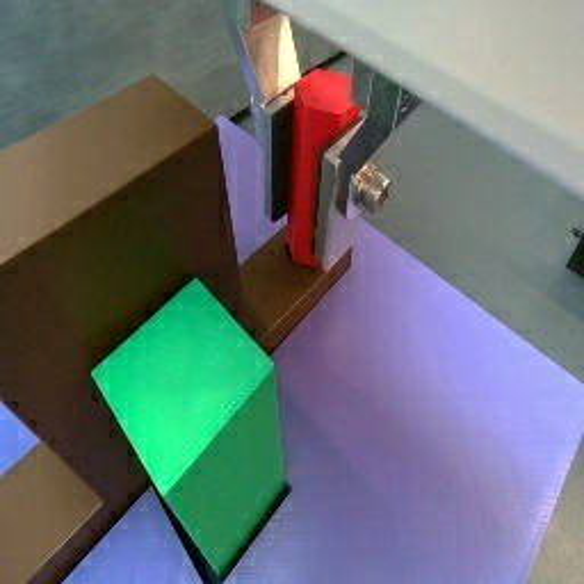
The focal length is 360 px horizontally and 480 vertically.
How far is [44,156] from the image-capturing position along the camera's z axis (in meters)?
0.079

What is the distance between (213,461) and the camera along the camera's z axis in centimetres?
7.6

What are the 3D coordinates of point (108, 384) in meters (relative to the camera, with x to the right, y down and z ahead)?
(-0.039, 0.015, 0.079)

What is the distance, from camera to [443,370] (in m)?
0.140

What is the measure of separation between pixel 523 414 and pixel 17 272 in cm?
15.5

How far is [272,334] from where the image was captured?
0.472 feet

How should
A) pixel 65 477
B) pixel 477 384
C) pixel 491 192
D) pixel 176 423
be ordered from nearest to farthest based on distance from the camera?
pixel 176 423, pixel 65 477, pixel 477 384, pixel 491 192

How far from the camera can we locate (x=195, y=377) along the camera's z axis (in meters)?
0.079

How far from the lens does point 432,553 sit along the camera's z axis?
10.8 cm

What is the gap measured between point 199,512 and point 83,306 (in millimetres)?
43

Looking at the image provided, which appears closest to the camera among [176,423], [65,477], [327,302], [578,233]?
[176,423]

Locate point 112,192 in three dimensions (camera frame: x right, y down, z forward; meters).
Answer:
(-0.035, -0.016, 0.073)

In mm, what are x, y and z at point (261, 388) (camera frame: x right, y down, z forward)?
(-5, 16, 79)

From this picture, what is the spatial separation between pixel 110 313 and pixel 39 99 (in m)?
0.256

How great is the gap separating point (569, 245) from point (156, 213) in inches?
10.98

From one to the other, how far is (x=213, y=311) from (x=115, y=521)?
72 millimetres

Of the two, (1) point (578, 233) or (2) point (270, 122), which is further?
(1) point (578, 233)

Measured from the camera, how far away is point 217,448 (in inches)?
2.97

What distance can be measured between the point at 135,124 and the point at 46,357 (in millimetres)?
44

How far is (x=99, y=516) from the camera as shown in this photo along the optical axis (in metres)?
0.111

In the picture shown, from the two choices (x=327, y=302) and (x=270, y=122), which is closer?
(x=270, y=122)

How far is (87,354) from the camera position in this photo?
0.275 feet

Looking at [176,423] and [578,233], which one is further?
[578,233]
